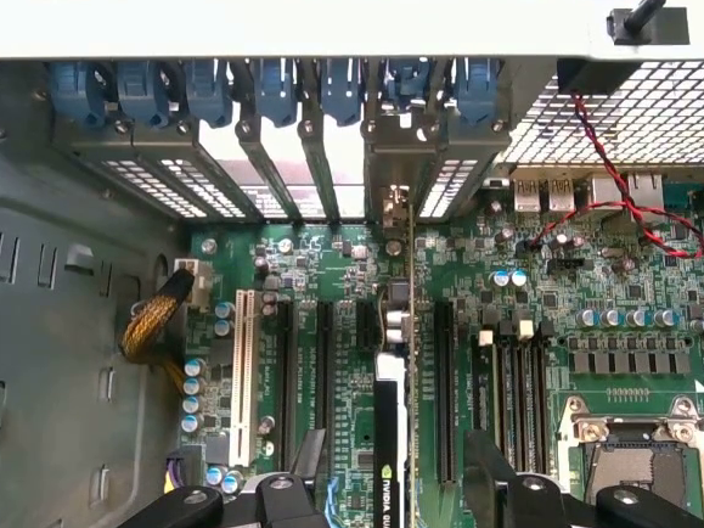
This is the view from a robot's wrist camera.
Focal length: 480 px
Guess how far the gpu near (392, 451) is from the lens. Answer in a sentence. The distance from the camera to the gpu near (392, 451) is 18.0 cm.
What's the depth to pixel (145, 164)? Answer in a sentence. Relative to the camera, pixel (145, 164) sits at a depth of 17.3 cm.
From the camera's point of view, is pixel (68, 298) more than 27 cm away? no
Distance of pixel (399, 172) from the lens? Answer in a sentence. Pixel (399, 172) is at a depth of 17.3 cm.
